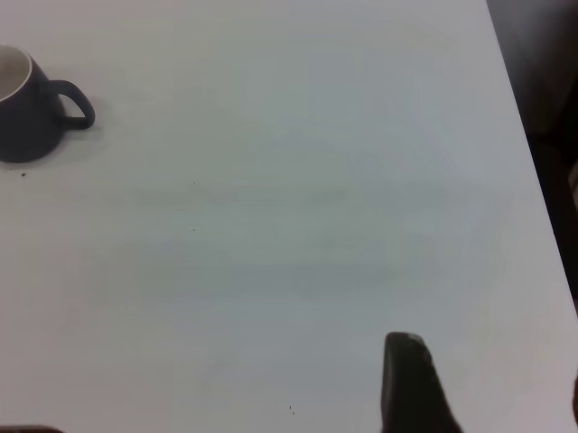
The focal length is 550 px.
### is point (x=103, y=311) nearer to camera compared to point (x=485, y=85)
yes

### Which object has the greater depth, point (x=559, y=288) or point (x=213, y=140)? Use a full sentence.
Comparing how far point (x=559, y=288) and point (x=213, y=140) are from the camera, the farther is point (x=213, y=140).

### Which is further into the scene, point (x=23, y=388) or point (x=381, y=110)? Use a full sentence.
Of point (x=23, y=388) and point (x=381, y=110), the more remote from the camera is point (x=381, y=110).

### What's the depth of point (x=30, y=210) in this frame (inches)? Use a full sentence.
The camera is separated from point (x=30, y=210) by 20.9 in.

